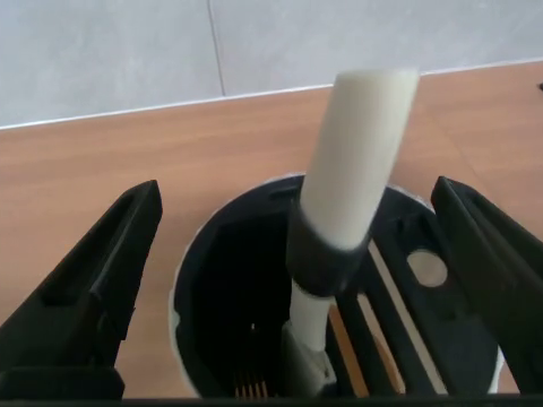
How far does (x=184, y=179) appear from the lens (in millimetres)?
478

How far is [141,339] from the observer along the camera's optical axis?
13.34 inches

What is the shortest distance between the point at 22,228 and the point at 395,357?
0.451m

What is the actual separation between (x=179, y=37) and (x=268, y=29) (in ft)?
0.422

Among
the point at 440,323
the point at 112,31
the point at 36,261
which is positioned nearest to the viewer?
the point at 440,323

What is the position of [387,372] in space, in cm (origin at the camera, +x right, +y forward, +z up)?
(4.4, 13.7, -6.5)

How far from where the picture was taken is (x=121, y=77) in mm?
548

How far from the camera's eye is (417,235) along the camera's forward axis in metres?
0.180

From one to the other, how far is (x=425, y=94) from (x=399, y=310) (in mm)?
542

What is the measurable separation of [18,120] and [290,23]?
448 millimetres

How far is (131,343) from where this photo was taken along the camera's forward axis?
336mm

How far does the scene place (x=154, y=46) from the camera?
1.713ft

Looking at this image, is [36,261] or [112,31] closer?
[36,261]

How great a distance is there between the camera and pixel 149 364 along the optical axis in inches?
12.77

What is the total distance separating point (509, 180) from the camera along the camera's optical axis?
1.559 feet

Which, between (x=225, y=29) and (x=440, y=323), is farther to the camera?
(x=225, y=29)

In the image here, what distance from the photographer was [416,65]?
0.623 m

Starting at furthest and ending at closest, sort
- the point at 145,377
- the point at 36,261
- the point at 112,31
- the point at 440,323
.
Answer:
the point at 112,31
the point at 36,261
the point at 145,377
the point at 440,323

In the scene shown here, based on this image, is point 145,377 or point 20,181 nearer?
point 145,377

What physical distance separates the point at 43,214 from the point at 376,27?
1.766 feet

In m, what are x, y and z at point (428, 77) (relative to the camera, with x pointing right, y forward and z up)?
(0.274, 0.635, 0.221)

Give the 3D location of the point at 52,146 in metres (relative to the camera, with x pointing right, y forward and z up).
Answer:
(-0.320, 0.528, 0.083)

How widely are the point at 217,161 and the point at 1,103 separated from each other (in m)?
0.353
